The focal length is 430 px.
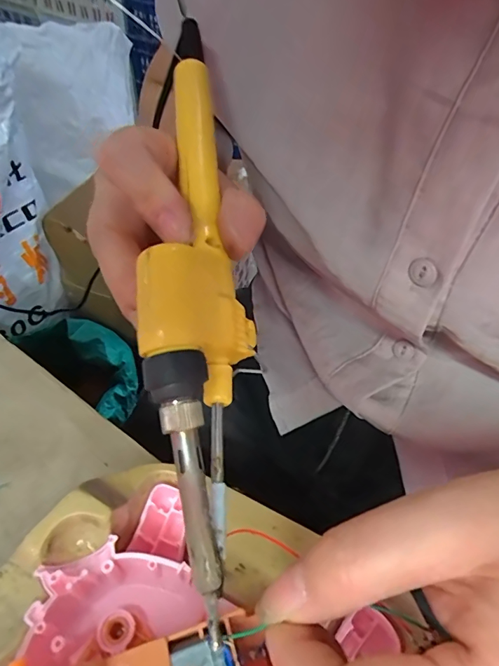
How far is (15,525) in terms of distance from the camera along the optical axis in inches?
8.55

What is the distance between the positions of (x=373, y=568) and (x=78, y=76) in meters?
1.03

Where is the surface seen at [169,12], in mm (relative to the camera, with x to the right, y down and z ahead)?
(-46, -186, 250)

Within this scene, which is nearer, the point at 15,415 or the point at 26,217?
the point at 15,415

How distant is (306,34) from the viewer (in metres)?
0.20

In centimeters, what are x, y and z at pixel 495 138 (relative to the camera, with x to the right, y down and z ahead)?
(8.1, -6.4, 14.2)

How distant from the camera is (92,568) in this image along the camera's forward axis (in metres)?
0.17

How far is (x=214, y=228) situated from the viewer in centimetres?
16.3

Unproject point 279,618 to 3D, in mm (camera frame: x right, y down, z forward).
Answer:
(8, 76, 115)

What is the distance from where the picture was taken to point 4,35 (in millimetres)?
711

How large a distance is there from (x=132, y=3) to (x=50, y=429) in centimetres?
179.9

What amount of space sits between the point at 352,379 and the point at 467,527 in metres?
0.13

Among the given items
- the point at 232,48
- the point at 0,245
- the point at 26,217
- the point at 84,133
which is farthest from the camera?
the point at 84,133

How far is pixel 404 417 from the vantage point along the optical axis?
0.22m

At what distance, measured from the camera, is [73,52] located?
864 mm

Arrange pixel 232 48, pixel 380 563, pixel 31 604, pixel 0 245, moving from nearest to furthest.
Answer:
pixel 380 563 < pixel 31 604 < pixel 232 48 < pixel 0 245

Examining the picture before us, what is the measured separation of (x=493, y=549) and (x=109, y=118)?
1.08 metres

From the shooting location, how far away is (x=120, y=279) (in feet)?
0.50

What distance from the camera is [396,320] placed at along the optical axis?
187mm

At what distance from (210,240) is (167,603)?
141 millimetres

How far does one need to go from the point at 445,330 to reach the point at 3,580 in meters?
0.20

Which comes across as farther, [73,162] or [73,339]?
[73,162]

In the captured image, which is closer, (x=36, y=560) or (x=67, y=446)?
(x=36, y=560)
